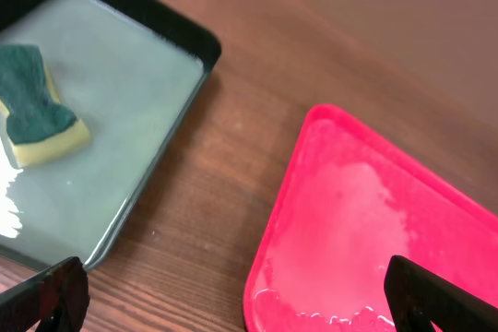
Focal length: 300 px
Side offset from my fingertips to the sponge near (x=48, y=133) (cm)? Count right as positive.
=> -13.6
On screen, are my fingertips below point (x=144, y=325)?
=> No.
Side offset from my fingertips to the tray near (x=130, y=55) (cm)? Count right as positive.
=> -11.0
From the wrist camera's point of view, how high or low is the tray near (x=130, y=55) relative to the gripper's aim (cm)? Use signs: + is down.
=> -3.9
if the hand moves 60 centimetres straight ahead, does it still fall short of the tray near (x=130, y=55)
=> No.
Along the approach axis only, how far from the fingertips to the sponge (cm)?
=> 13.3
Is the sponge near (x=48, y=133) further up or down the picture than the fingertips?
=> Up.
